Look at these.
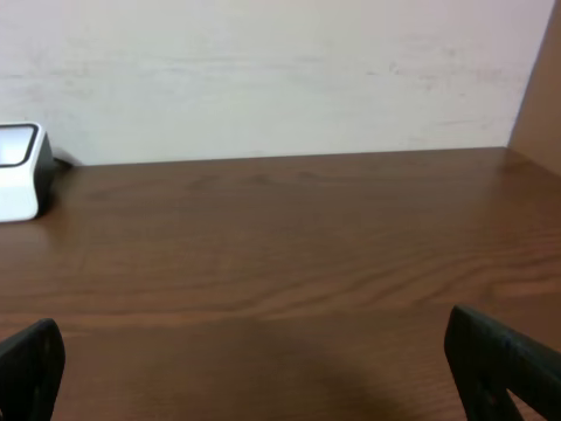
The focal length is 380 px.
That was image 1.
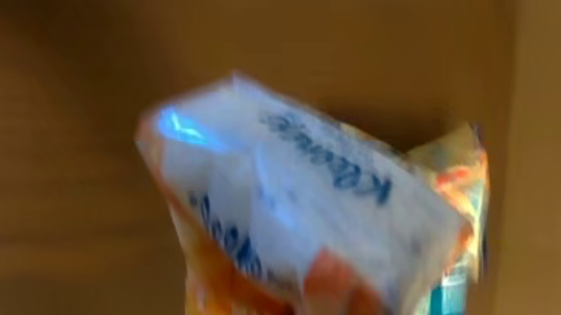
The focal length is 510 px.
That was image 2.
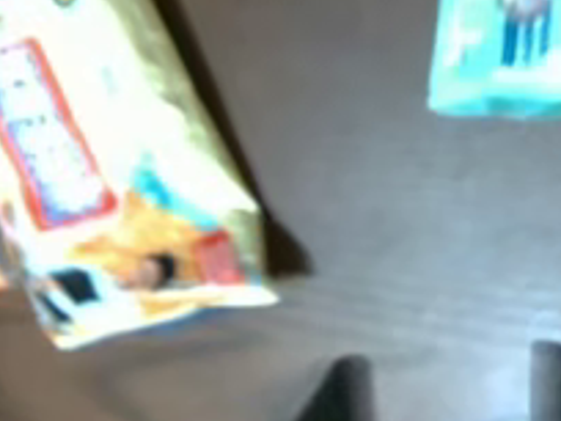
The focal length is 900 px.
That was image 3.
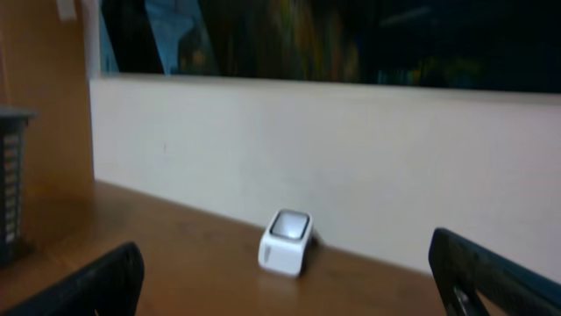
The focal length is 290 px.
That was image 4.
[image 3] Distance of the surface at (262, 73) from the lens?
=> 385 mm or so.
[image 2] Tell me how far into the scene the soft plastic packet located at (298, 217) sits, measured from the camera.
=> 78 mm.
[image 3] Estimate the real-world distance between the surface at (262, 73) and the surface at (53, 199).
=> 106 mm
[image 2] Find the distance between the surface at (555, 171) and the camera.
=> It's roughly 617 mm from the lens.
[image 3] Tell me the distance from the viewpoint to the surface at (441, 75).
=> Around 327 mm.
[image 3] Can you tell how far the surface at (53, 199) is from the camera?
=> The depth is 409 mm.
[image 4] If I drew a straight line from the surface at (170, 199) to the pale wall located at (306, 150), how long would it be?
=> Close to 458 mm.
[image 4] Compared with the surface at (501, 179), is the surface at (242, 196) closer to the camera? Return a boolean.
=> false
